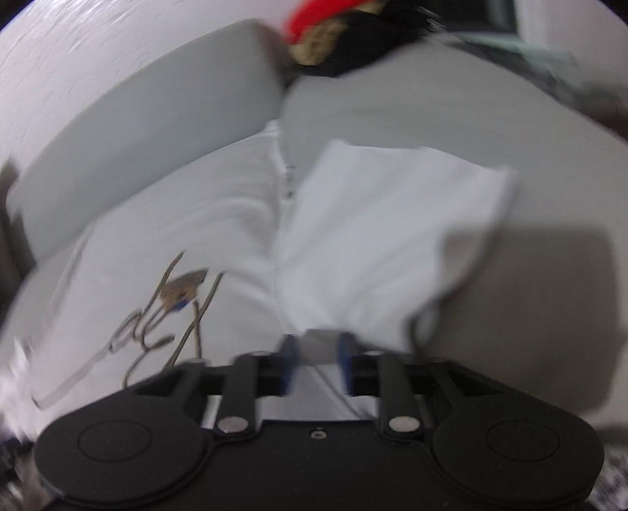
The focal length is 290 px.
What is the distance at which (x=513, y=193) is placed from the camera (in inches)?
5.08

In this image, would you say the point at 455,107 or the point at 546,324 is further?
the point at 455,107

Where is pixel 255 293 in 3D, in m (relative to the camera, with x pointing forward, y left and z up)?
(0.206, 0.046, -0.015)

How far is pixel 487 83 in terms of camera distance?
7.47 inches

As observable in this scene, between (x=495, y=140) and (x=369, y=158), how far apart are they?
95 millimetres

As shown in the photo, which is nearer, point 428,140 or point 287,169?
point 428,140

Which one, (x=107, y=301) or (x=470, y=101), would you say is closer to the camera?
(x=470, y=101)

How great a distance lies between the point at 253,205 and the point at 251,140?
21.6 cm

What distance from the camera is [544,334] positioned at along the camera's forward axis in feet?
0.31

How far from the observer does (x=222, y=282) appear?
22.3 centimetres

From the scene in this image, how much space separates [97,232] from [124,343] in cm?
37.4

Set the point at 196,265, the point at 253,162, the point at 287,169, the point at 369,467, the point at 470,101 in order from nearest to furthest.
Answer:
1. the point at 369,467
2. the point at 470,101
3. the point at 196,265
4. the point at 287,169
5. the point at 253,162

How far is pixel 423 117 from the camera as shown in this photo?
0.20 metres

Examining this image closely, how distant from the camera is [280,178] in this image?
13.67 inches

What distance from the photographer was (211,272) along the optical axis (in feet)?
0.78

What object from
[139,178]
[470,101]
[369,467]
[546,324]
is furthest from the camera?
[139,178]

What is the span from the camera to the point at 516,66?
0.34m

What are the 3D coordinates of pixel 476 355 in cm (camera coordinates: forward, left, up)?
(10.9, -6.7, -3.5)

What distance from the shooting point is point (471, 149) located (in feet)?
0.52

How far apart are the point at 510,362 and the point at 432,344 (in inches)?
1.46

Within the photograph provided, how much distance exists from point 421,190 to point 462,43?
0.66m

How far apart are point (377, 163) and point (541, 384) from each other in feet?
0.57

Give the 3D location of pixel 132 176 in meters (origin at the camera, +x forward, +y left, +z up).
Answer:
(0.486, 0.385, 0.198)
